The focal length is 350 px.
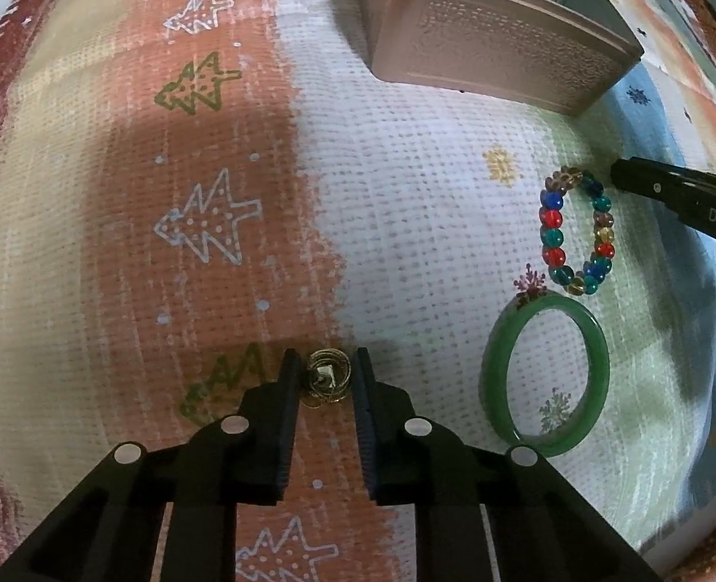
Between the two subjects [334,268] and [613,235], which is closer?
[334,268]

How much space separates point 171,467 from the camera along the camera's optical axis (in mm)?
62

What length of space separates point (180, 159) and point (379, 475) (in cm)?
13.5

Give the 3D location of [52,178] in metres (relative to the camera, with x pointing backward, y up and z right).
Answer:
(-0.113, 0.053, -0.146)

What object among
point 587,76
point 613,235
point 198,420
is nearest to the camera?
point 198,420

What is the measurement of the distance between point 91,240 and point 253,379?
90 millimetres

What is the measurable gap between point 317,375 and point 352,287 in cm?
3.5

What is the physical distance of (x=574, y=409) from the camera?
0.142m

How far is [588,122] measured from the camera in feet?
0.566

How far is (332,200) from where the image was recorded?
132 millimetres

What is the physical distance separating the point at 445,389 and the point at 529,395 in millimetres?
46

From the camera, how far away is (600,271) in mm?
153

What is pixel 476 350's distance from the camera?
0.135m

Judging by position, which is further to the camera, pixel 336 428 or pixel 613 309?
pixel 613 309

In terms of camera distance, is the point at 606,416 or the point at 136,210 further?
the point at 606,416

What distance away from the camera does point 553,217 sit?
15.1cm

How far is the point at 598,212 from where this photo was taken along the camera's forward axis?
0.163m

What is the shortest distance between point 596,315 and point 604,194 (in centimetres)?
7.3

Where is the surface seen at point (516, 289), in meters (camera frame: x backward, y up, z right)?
(-0.145, 0.000, 0.071)

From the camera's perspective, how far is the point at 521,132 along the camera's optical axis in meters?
0.157

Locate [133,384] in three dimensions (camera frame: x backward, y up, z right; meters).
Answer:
(-0.106, -0.036, -0.082)

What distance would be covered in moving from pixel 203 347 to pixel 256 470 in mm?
62

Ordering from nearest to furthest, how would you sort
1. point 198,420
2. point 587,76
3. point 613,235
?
point 198,420 < point 587,76 < point 613,235
